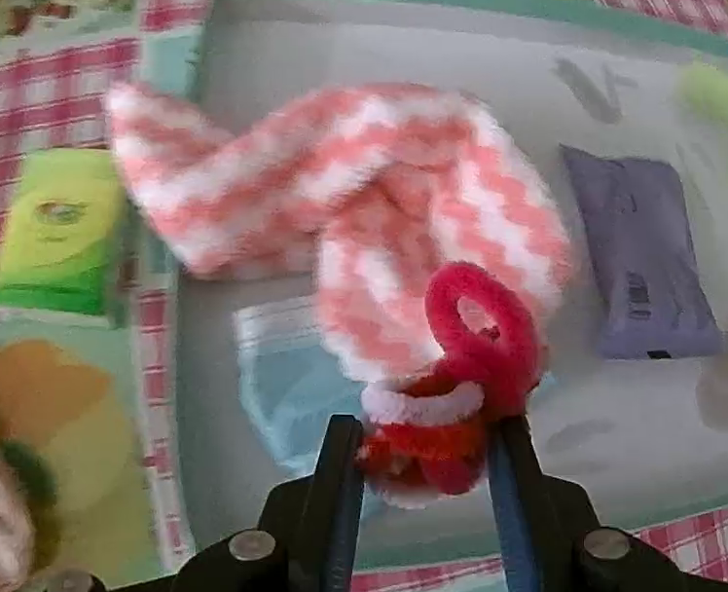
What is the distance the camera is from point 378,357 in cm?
18.5

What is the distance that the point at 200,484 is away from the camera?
0.186m

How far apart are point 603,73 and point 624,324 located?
0.143m

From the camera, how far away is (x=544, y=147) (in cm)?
25.4

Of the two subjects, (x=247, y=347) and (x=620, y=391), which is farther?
(x=620, y=391)

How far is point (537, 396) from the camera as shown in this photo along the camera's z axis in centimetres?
21.9

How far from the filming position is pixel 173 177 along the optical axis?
0.173 m

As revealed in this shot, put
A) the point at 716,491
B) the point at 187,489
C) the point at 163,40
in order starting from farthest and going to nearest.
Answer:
the point at 163,40
the point at 716,491
the point at 187,489

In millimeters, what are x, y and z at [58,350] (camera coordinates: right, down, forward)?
(-115, 21, 203)

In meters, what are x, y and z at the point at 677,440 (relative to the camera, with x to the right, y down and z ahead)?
(0.130, 0.062, 0.221)

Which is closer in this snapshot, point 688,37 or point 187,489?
point 187,489

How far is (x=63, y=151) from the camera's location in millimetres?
201

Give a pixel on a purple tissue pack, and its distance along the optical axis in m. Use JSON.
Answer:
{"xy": [636, 253], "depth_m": 0.220}

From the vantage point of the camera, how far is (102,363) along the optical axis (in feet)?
0.671

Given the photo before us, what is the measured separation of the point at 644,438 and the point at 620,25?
20.2cm

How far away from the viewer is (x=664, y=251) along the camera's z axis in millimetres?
227

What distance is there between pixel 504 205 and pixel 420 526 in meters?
0.114

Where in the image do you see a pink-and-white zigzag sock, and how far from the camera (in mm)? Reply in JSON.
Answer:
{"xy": [345, 187], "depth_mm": 186}

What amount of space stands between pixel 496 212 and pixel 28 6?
25.5 centimetres
